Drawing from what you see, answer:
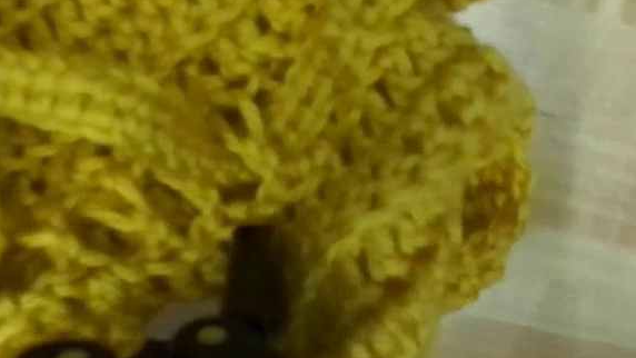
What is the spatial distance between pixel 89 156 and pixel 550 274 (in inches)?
4.61

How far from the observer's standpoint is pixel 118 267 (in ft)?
0.519

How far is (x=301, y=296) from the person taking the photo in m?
0.152

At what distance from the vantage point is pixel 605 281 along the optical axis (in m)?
0.208

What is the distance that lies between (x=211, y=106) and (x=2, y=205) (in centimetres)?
4.4

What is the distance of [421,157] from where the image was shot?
0.501 ft

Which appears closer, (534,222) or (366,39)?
(366,39)

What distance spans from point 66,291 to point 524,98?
0.096 metres

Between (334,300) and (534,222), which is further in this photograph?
(534,222)

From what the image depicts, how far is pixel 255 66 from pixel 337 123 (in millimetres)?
20

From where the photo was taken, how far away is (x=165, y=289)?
0.535 ft

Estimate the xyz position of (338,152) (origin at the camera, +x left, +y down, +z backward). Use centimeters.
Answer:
(-0.4, -0.5, -16.0)

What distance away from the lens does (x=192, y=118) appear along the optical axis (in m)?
0.161

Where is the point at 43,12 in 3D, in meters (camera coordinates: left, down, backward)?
(0.053, -0.032, -0.160)

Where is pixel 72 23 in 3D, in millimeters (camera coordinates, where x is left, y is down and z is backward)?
(48, -30, -161)

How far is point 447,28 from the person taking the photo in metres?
0.159

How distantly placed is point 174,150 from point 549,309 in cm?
10.8

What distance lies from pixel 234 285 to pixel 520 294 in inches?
3.78

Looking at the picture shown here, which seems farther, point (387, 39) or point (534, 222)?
point (534, 222)

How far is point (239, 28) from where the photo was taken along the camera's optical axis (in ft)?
0.535

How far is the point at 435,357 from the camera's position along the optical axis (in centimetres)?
20.5
